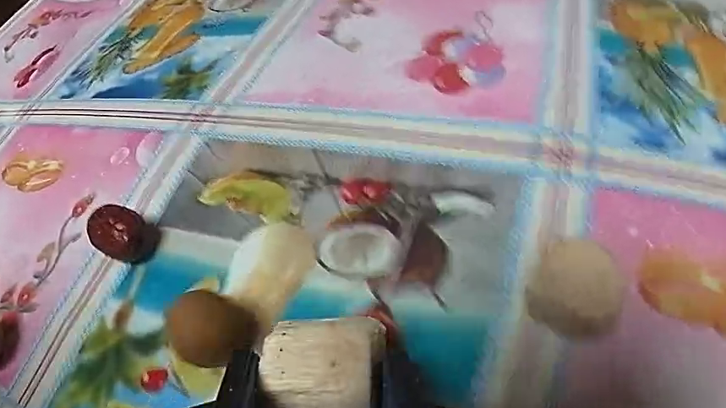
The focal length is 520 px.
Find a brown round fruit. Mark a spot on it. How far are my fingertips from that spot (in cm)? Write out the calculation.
Where the fingertips would meet: pixel (323, 373), depth: about 12.9 cm
Brown round fruit: pixel (208, 327), depth: about 14.3 cm
Ahead = object depth - fingertip depth = 14.3 - 12.9 = 1.4 cm
Right of the fingertips: about -3.2 cm
Down from the fingertips: about -0.9 cm
Total distance = sqrt(ahead^2 + right^2 + down^2) = sqrt(1.4^2 + (-3.2)^2 + (-0.9)^2) = 3.6 cm
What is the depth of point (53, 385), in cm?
15.3
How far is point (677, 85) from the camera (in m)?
0.17
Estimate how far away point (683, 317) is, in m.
0.12
